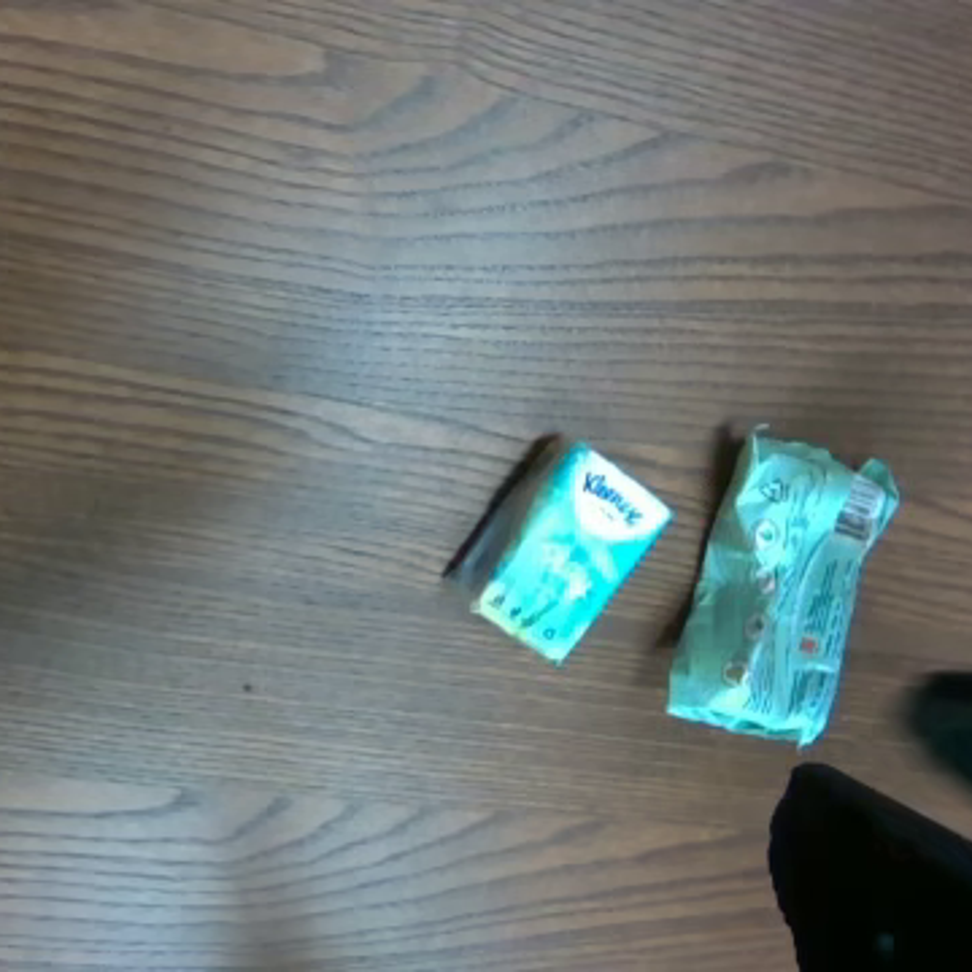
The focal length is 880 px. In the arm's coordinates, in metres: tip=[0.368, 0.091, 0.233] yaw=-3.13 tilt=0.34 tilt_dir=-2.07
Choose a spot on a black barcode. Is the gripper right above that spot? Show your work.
Black barcode: pixel (854, 525)
Spot straight below the gripper: (246, 472)
Offset right in the image ≈ 0.241 m
Offset up in the image ≈ -0.022 m
Image right, in the arm's axes = (cos(yaw), sin(yaw)) = (cos(-3.13), sin(-3.13)) = (-1.000, -0.012)
Image up, in the arm's axes = (-sin(yaw), cos(yaw)) = (0.012, -1.000)
Move = offset right × image right + offset up × image up = 0.241 × (-1.000, -0.012) + (-0.022) × (0.012, -1.000) = (-0.241, 0.019) m
Goal = tip + move = (0.368, 0.091) + (-0.241, 0.019) = (0.127, 0.110) m
Length of the move = √((-0.241)² + 0.019²) = 0.242 m
Lined up (within 0.02 m)? 0.242 ≥ 0.02, so no
